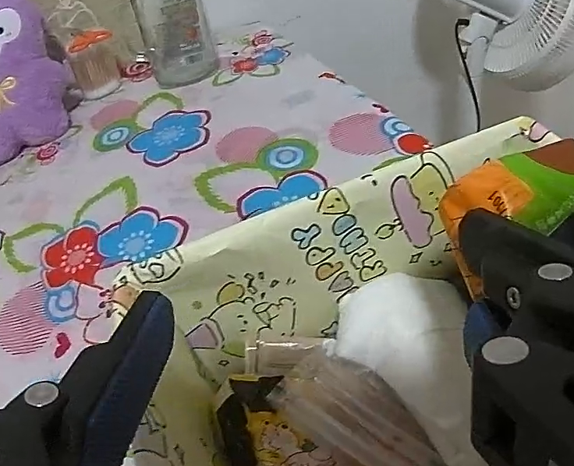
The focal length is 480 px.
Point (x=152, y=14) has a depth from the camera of 18 inches.
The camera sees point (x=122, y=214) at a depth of 14 inches.
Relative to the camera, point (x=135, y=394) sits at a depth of 4 inches.
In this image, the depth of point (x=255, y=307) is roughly 8 inches.
